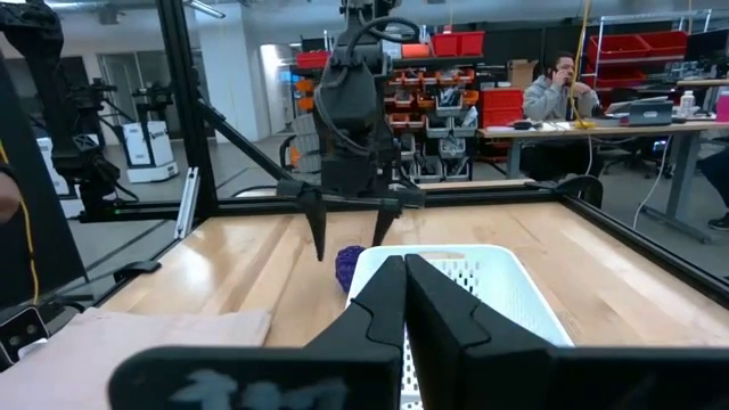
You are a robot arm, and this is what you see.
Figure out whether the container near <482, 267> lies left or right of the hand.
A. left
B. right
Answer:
B
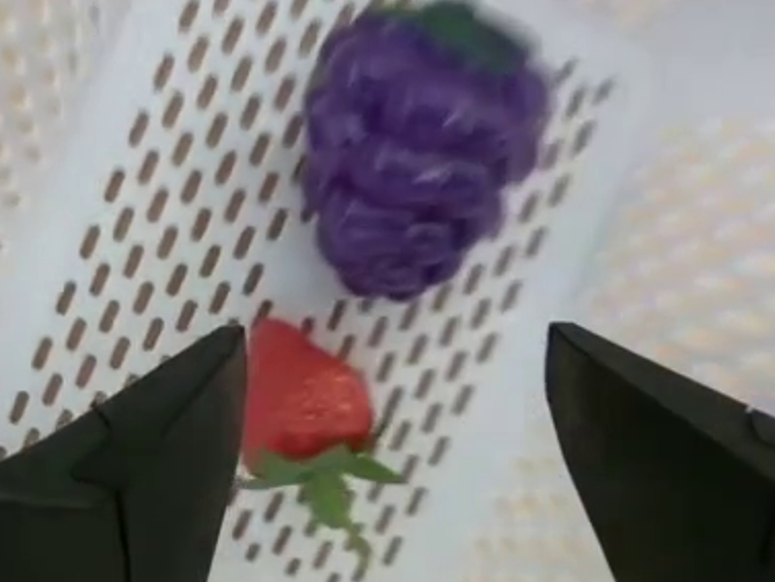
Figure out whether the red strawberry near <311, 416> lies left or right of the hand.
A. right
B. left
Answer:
B
